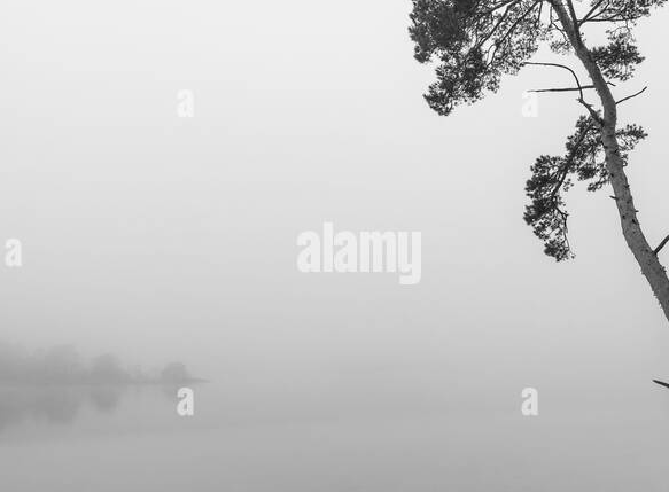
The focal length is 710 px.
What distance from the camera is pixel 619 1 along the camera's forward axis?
51.7ft

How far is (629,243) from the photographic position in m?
14.9

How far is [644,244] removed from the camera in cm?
1493

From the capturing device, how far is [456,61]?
16.2m
